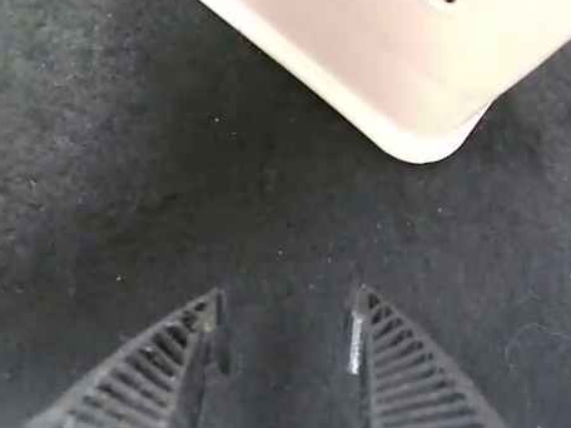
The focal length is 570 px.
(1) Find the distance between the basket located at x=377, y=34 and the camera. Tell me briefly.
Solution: The depth is 152 mm.
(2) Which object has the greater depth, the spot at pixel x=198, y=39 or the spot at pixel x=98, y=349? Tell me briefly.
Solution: the spot at pixel x=198, y=39
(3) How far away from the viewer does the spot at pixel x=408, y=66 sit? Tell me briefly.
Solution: About 155 mm from the camera.
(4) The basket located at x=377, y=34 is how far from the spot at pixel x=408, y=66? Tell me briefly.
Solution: I'd say 12 mm.
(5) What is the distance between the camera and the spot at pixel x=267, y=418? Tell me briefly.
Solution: About 149 mm from the camera.
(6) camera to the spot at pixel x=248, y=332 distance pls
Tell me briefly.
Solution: It's roughly 154 mm from the lens.
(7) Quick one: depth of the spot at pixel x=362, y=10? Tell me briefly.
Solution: The depth is 149 mm.
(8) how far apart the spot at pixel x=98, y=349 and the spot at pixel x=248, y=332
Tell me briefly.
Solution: They're about 39 mm apart.
